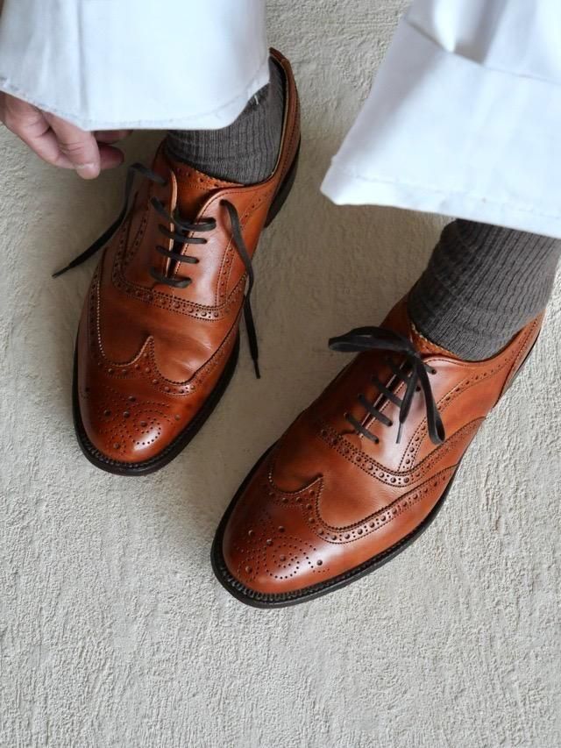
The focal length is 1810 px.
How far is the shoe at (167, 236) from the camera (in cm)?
118.1
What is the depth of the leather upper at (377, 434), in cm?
112.0
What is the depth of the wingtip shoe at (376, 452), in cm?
112.0
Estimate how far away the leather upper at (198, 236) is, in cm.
118.1
